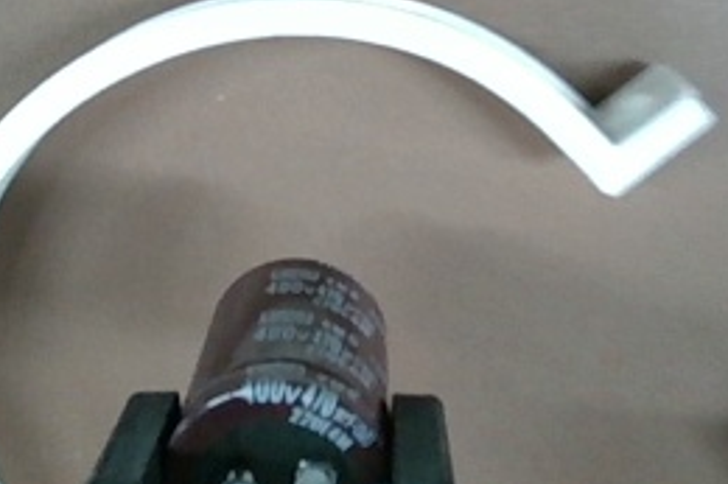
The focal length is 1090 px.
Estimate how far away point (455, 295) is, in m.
0.239
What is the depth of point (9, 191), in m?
0.229
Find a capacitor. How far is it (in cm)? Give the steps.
Location: (275, 449)
Endpoints: (180, 423), (387, 423)
Span in pixels = 387 - 180 = 207 px
Actual span ≈ 2.7 cm
Depth = focal length · actual span / span in pixels = 1090 · 2.7 / 207 = 14.2 cm
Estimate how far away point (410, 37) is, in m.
0.204
